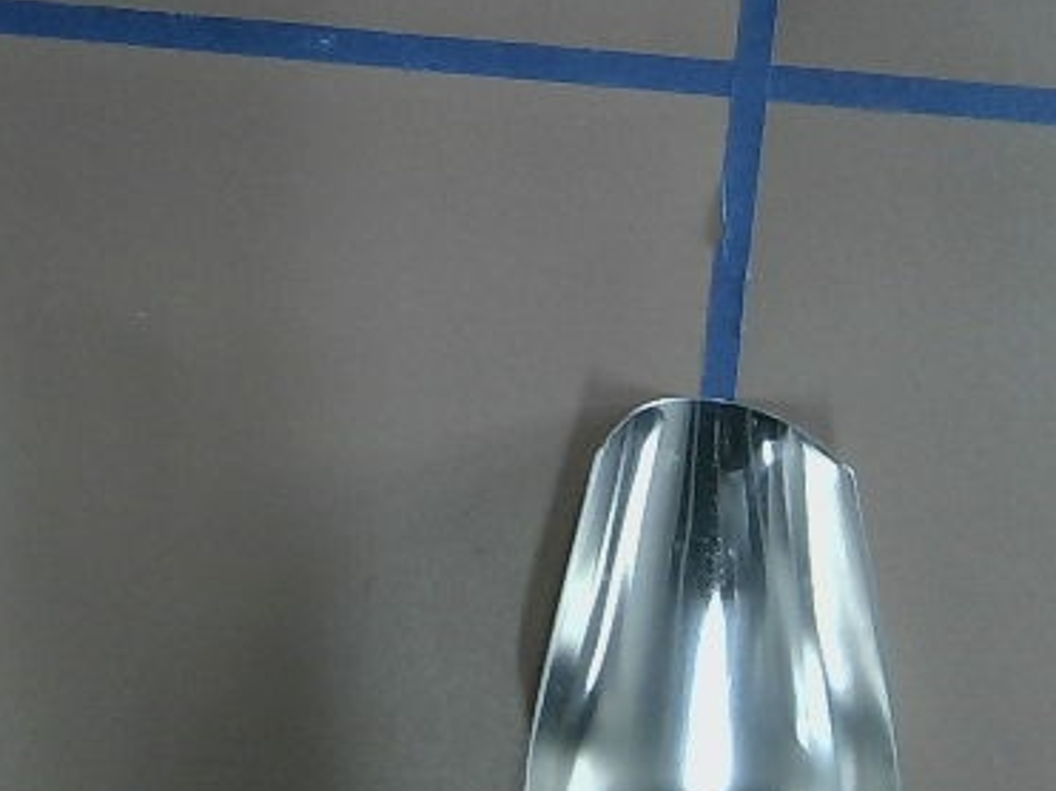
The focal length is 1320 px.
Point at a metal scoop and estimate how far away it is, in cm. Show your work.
Position in the image: (713, 766)
Edge pixels: (542, 682), (883, 682)
Size in the image = 883 − 542 = 341 px
Real size ≈ 9.1 cm
Depth = focal length × real size / size in the image = 1320 × 9.1 / 341 = 35.2 cm
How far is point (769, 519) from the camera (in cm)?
35.2
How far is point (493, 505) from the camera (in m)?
0.369
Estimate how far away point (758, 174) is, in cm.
36.4
